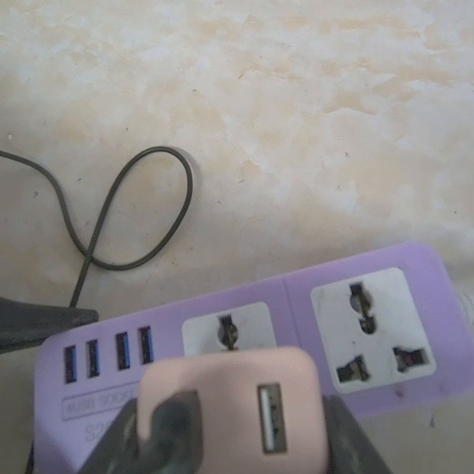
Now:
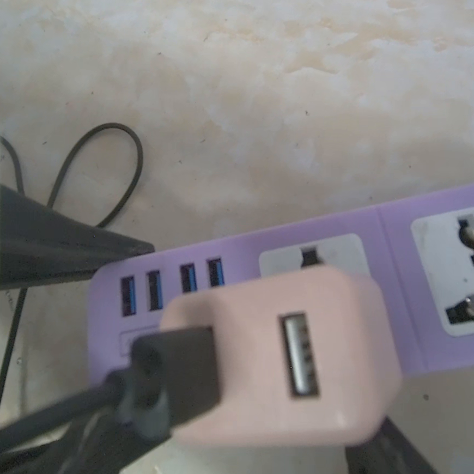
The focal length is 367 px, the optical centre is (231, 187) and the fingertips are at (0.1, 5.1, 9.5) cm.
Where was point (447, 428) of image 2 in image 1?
out of view
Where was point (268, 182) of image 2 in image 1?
[310, 225]
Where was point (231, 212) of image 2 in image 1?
[273, 256]
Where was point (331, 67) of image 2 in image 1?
[369, 108]
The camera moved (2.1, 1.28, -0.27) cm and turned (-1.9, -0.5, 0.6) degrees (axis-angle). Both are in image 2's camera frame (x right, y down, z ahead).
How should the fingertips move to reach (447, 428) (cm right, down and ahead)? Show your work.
Match in image 1: out of view, so can't triangulate
Depth ≈ 13.5 cm
Right of the camera ≈ 8.0 cm
Down from the camera ≈ 8.3 cm
Offset = (right, down, depth) - fingertips = (8.0, 8.3, 13.5) - (0.1, 5.1, 9.5) = (7.9, 3.2, 4.0) cm
Between the fingers? no
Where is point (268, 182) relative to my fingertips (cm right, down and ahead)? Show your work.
Match in image 1: (310, 225)
Lens distortion: small
With the camera's turn undone = (310, 225) rotated by (1.9, 0.5, -0.6) degrees = (313, 212)
Shift in x = 313 - 268 = 45 px
Pixels from centre = 313 - 231 = 82 px
Depth = (focal length × move right - pixels from centre × move ahead) / shift = (367 × 2.1 - 82 × (-0.27)) / 45 = (770.7 - (-22.14)) / 45 = 792.84 / 45 = 17.6 cm
Right of the camera = (x - centre x) × depth / focal length = (268 - 231) × 17.6 / 367 = 1.8 cm
Down from the camera = (y - centre y) × depth / focal length = (182 - 187) × 17.6 / 367 = -0.2 cm
Offset = (right, down, depth) - fingertips = (1.8, -0.2, 17.6) - (0.1, 5.1, 9.5) = (1.7, -5.3, 8.1) cm
Between the fingers? no
